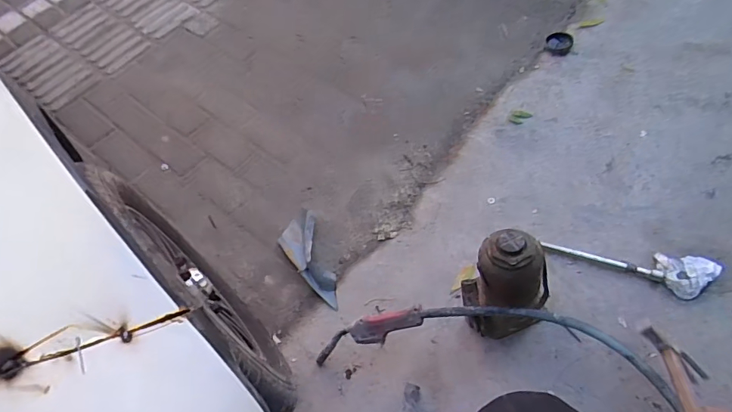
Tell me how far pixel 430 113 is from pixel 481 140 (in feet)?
0.56

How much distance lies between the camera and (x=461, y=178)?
1.16 meters

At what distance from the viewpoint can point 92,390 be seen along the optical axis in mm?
279

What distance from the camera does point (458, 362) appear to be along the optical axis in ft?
2.80

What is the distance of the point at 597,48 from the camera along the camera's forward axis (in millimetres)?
1322

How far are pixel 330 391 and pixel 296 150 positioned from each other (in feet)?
2.09

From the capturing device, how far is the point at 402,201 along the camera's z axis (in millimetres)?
1136

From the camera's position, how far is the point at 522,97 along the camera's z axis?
4.151 feet

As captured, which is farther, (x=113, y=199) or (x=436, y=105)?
(x=436, y=105)

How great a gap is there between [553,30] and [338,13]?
2.255ft

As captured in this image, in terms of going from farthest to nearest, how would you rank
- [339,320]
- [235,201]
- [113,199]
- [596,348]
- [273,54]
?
[273,54], [235,201], [339,320], [596,348], [113,199]

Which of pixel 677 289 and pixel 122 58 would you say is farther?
pixel 122 58

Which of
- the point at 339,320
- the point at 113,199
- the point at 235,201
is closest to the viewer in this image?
the point at 113,199

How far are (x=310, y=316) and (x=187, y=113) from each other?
728mm

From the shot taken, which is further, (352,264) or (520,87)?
(520,87)

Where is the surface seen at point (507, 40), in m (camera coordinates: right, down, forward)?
(0.436, -0.512, 1.401)

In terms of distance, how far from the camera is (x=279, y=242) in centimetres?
108.8

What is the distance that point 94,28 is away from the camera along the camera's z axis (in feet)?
5.09

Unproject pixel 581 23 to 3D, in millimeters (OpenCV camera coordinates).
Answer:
(664, -562, 1397)

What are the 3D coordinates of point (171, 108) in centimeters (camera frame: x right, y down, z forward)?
(-57.6, -28.8, 134.2)

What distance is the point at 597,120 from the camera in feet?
3.83

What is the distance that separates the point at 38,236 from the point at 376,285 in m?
0.63

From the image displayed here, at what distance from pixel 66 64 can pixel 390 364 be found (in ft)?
4.55
